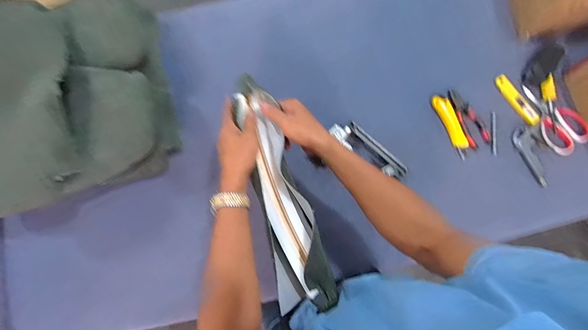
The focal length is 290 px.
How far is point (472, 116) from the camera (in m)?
0.685
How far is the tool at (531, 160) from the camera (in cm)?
67.6
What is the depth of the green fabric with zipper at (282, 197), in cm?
48.9
